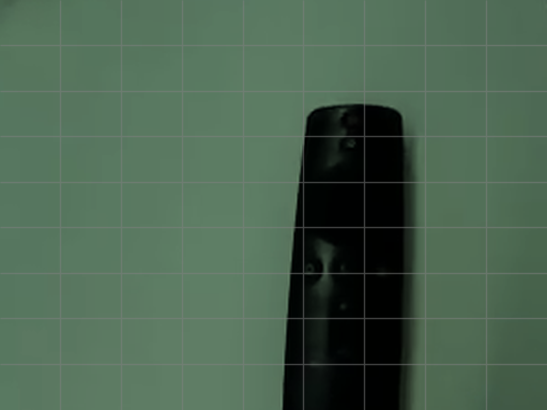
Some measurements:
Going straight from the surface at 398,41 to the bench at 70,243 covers eighteen centimetres.
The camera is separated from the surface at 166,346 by fourteen centimetres.
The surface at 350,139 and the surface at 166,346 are ten centimetres apart.
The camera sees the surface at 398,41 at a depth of seventeen centimetres.
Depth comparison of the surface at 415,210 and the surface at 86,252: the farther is the surface at 86,252.
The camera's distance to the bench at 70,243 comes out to seventeen centimetres.
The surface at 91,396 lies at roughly fourteen centimetres from the camera.
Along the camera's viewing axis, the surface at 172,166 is seventeen centimetres out.
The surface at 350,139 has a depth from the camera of twelve centimetres.
